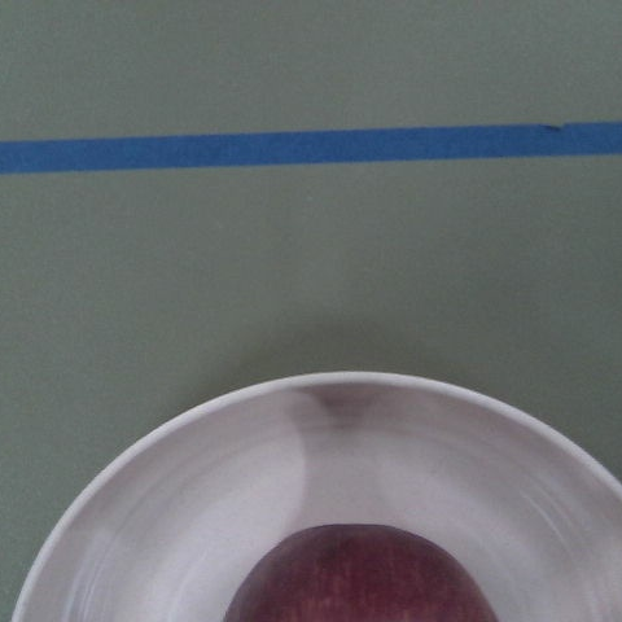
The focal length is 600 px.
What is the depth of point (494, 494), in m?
0.184
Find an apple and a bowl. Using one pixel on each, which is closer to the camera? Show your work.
Apple: pixel (332, 573), depth: about 15.3 cm
Bowl: pixel (429, 459), depth: about 18.4 cm
Depths: 15.3 < 18.4
Closer: apple
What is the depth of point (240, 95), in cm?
18.7
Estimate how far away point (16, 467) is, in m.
0.196
